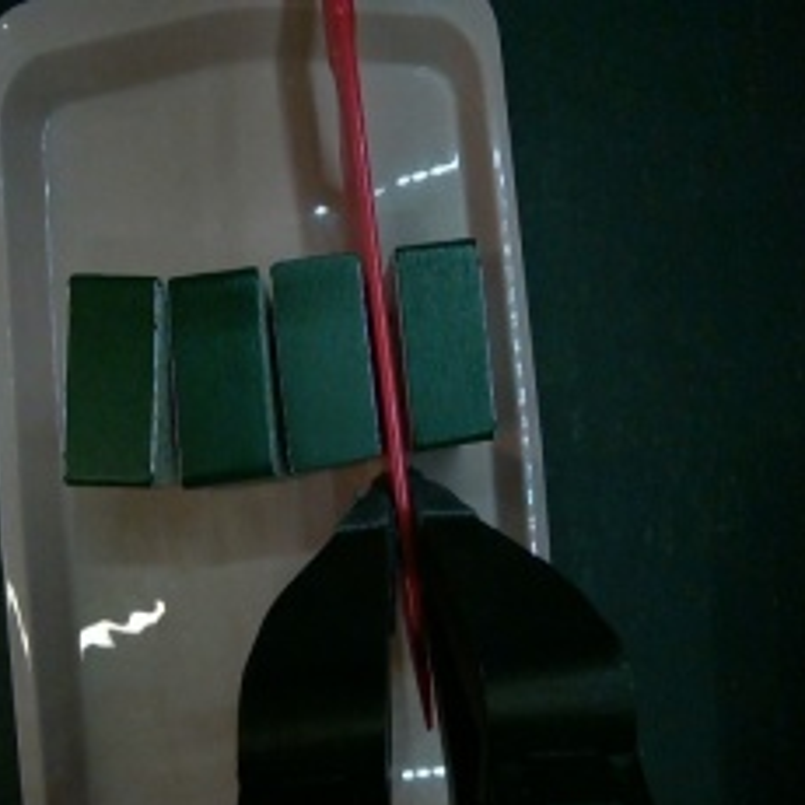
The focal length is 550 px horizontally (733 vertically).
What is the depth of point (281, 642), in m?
0.079
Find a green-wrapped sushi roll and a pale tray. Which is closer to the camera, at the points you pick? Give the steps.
Green-wrapped sushi roll: pixel (313, 369), depth ≈ 12.4 cm
Pale tray: pixel (145, 666), depth ≈ 15.2 cm
Depths: 12.4 < 15.2
Closer to the camera: green-wrapped sushi roll
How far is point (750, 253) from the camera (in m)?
0.176
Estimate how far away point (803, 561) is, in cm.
17.3
